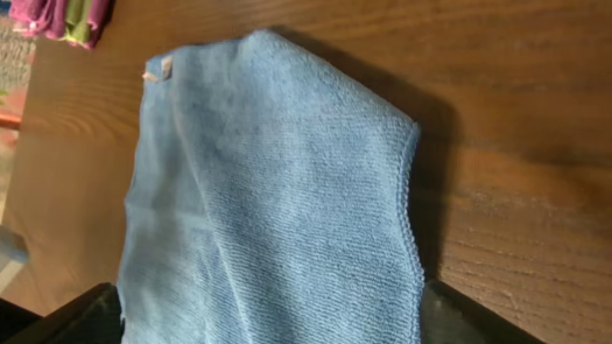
How far sideways must you move the gripper to be aligned with the blue cloth located at (272, 274)? Use mm. Use a full sentence.
The lateral offset of the blue cloth located at (272, 274) from the gripper fingertips is 4 mm to the right.
How far into the scene is the blue cloth located at (272, 274), counting from the camera? Use mm. Use a full sentence.
The distance from the camera to the blue cloth located at (272, 274) is 207 mm.
